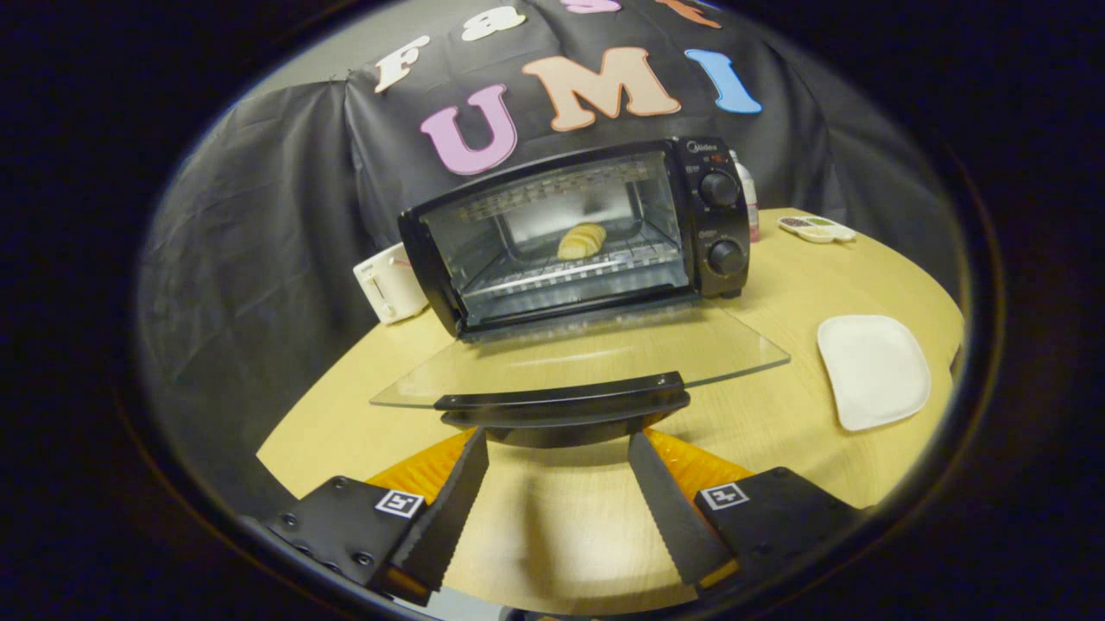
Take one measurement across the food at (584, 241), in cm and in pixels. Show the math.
Actual span ≈ 4.9 cm
Edges: (560, 241), (603, 241)
Span in pixels = 603 - 560 = 43 px
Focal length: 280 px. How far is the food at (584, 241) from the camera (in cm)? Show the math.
Depth = focal length · actual span / span in pixels = 280 · 4.9 / 43 = 31.9 cm
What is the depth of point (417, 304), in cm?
51.7
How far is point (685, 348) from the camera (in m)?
0.236
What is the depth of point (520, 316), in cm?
30.7
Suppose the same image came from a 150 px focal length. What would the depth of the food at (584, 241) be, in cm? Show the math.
Depth = focal length · actual span / span in pixels = 150 · 4.9 / 43 = 17.1 cm
